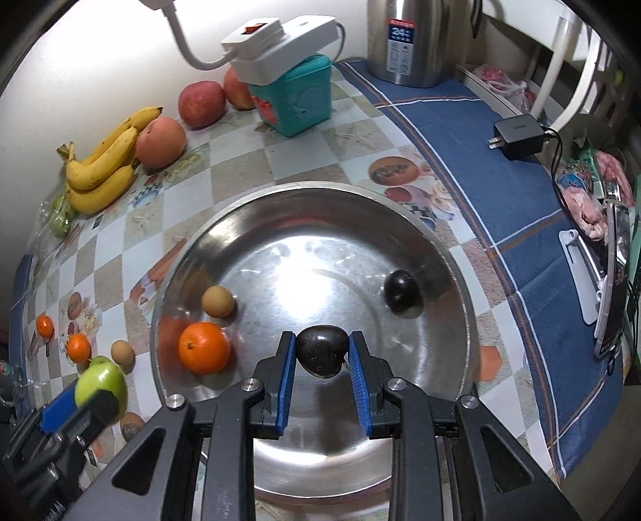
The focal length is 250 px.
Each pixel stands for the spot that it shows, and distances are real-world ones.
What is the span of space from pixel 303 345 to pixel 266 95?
9.25 inches

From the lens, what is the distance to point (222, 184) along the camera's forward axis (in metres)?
0.233

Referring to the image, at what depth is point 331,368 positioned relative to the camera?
4.70 inches

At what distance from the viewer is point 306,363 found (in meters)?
0.119

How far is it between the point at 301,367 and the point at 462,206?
20.3 cm

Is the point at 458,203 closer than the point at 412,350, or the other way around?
the point at 412,350

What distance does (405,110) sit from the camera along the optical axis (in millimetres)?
252

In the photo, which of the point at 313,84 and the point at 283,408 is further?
the point at 313,84

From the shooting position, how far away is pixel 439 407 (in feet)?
0.225

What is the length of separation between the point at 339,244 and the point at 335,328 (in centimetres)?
9.0

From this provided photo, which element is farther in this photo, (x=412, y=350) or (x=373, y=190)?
(x=373, y=190)

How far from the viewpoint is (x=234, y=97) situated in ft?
0.844

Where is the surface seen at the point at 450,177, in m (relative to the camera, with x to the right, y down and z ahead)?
(0.134, -0.100, 0.211)

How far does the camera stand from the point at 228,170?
0.240 meters

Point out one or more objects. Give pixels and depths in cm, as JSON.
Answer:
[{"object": "steel basin", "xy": [449, 256], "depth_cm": 15.2}, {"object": "dark plum", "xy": [321, 350], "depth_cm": 11.6}]

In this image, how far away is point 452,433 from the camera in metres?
0.061

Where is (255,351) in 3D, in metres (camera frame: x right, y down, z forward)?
(-0.049, 0.058, 0.177)

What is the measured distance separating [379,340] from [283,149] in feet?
0.707
